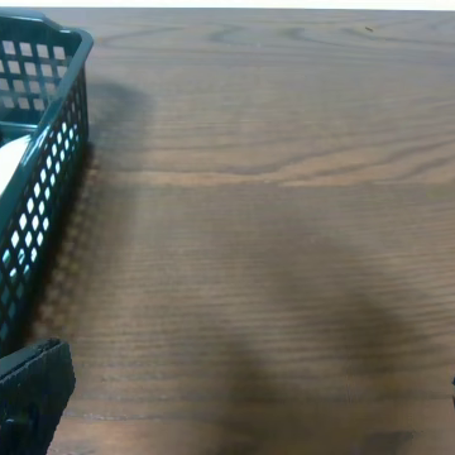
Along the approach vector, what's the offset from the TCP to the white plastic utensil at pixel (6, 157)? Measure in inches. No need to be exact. 9
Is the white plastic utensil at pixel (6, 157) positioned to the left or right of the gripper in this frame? left
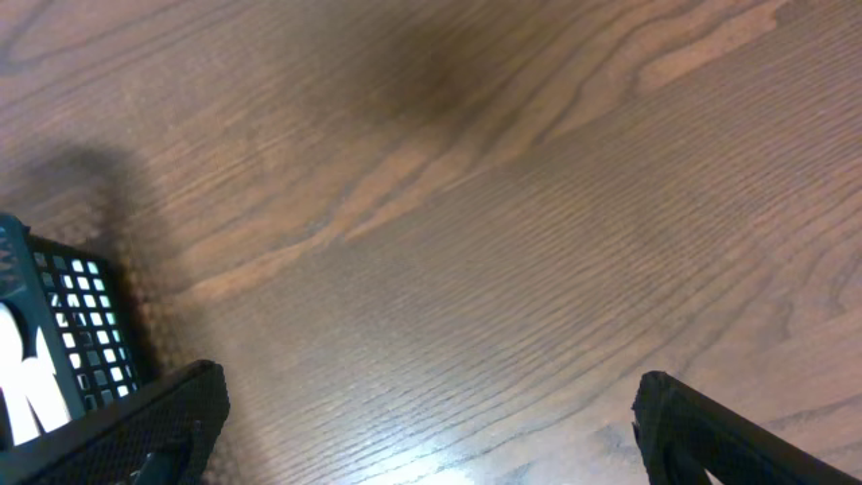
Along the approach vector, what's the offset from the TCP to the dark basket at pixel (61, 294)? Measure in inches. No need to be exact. 5
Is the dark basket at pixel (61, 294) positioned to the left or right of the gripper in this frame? left
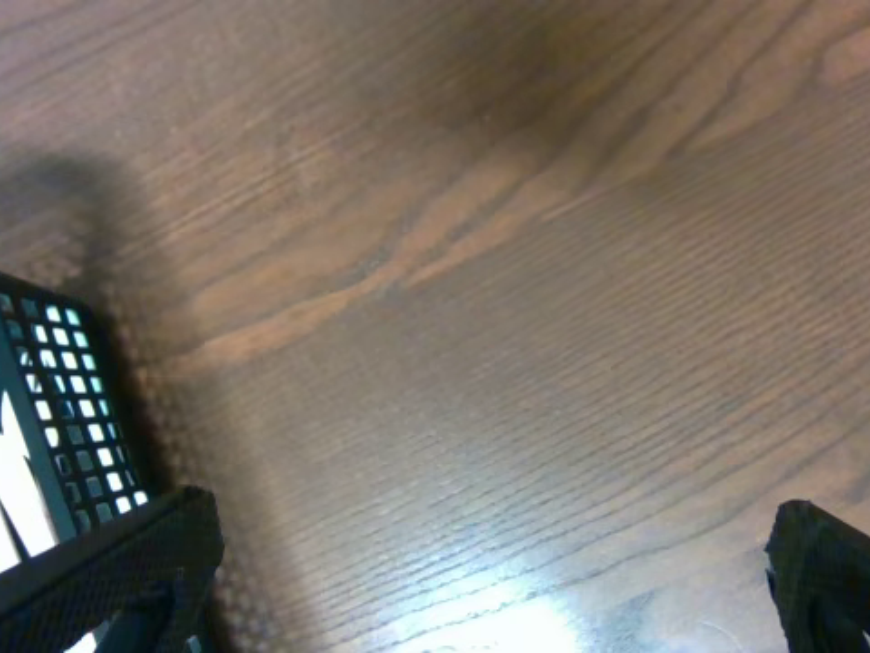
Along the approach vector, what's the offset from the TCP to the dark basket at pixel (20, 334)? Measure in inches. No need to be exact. 6
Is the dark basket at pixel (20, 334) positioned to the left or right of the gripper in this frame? left
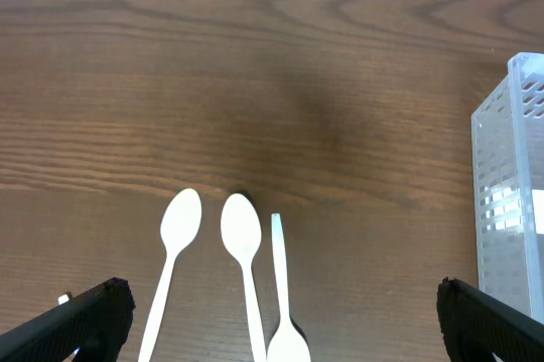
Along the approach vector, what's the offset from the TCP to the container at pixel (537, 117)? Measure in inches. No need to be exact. 11
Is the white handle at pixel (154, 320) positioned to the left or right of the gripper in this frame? left
